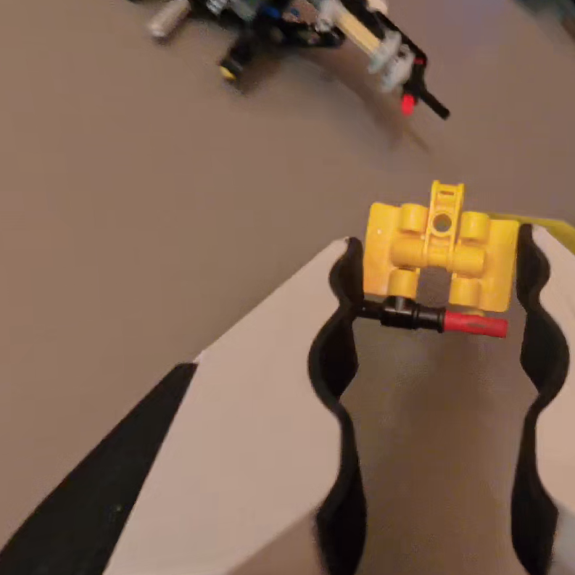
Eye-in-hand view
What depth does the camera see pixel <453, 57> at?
The camera is 35cm from pixel <453, 57>.
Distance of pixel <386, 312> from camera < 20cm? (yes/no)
Yes
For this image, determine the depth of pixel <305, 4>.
Roughly 28cm.
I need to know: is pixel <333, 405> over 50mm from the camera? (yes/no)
Yes
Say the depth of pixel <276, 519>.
About 7cm.
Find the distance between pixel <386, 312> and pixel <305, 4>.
approx 19cm
